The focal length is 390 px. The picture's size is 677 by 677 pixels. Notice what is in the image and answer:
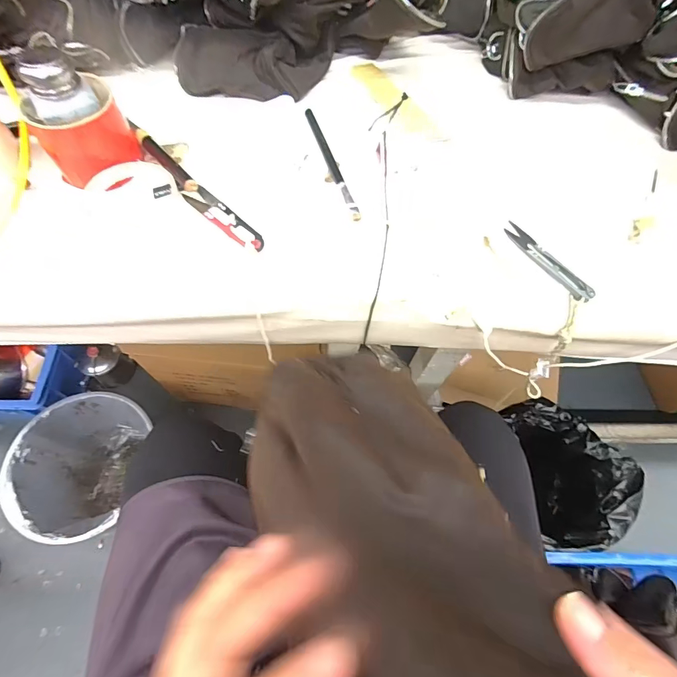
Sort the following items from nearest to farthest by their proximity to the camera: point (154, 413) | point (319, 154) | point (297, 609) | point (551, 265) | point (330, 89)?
point (297, 609), point (551, 265), point (319, 154), point (330, 89), point (154, 413)

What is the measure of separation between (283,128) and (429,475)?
0.387 m

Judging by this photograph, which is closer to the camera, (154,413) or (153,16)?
(153,16)

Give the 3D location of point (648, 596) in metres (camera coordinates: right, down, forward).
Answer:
(0.540, 0.450, 0.685)

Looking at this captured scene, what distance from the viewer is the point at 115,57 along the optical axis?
1.605 ft

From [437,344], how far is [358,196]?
0.529 feet

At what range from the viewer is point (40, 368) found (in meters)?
0.941

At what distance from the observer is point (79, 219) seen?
14.38 inches

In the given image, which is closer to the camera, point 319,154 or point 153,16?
point 319,154

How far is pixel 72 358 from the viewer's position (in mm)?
998

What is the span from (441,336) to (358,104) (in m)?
0.291

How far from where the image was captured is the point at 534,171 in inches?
16.29

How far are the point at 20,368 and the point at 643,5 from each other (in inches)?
50.91

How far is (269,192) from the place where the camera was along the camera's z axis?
386mm

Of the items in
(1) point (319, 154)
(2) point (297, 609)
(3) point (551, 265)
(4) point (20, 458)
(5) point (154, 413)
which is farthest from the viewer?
(5) point (154, 413)

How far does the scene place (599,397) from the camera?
4.239 ft

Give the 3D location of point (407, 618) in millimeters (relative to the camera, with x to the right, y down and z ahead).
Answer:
(27, 109, 153)

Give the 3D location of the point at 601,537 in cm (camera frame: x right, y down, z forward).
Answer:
(46.5, 35.2, 69.3)

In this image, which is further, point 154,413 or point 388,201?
point 154,413

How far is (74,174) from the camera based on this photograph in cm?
38.8

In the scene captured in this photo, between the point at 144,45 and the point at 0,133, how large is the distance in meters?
0.221

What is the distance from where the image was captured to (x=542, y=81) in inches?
18.88

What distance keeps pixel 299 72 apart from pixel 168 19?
17.9 cm
